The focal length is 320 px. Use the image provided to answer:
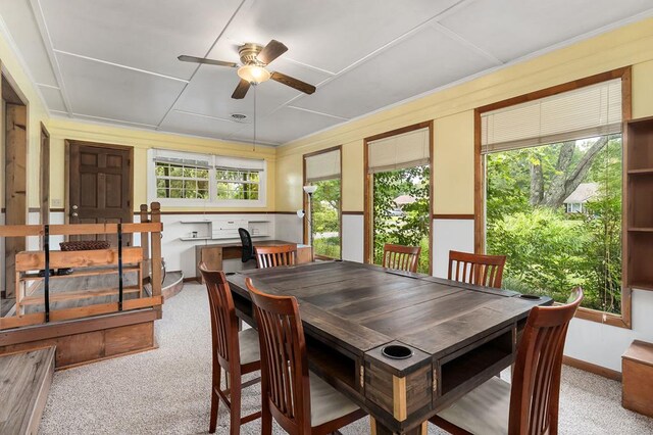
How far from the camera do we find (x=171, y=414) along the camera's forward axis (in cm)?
204

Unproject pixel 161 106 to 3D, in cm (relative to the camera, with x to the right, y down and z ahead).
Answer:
(-214, -144, 421)

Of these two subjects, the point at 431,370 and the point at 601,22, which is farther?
the point at 601,22

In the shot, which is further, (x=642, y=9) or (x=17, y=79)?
(x=17, y=79)

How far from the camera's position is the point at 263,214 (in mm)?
6605

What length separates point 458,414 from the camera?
1283 mm

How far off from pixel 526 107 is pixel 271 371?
3049mm

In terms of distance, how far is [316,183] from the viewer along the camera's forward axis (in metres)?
5.66

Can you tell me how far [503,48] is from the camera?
2.72 m

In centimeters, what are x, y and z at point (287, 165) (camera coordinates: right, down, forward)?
(-77, -101, 634)

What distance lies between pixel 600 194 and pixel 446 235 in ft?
4.45

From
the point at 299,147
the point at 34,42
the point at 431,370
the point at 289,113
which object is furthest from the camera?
the point at 299,147

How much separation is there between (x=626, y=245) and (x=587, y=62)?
4.75 feet

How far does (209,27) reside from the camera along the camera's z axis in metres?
2.42

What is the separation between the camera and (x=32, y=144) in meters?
3.53

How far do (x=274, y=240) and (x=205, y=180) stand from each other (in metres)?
1.76

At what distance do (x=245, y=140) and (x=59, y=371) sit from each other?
176 inches

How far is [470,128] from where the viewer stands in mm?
3340

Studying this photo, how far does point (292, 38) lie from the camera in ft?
8.43

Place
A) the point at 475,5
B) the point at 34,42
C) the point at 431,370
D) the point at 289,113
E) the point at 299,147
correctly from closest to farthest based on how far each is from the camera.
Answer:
1. the point at 431,370
2. the point at 475,5
3. the point at 34,42
4. the point at 289,113
5. the point at 299,147

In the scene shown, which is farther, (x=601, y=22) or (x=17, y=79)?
(x=17, y=79)

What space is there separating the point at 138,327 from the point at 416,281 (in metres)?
2.47

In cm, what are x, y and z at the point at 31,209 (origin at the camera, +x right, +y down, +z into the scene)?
(-324, -8, 356)
